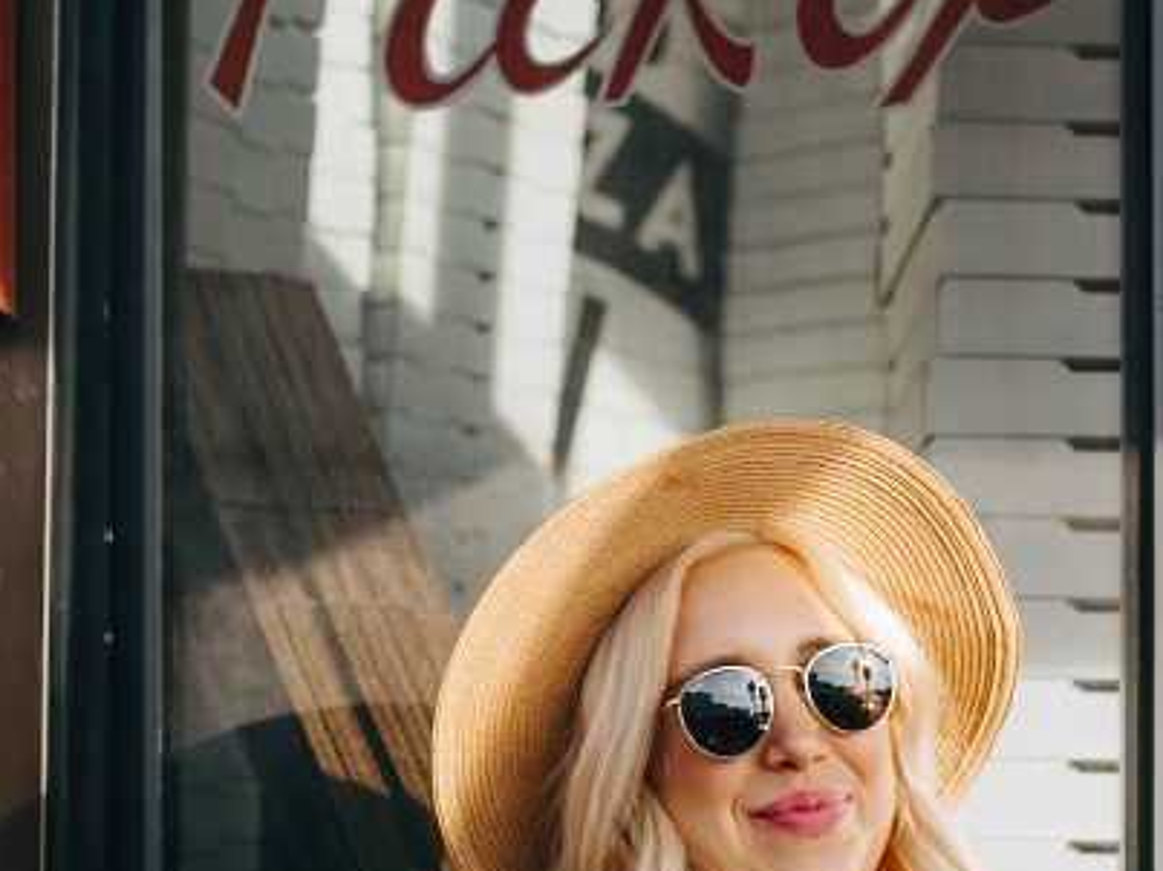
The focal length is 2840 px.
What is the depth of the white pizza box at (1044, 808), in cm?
311.5
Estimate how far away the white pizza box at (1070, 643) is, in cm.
311.3
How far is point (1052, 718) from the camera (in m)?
3.113
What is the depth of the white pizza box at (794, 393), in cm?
320.1
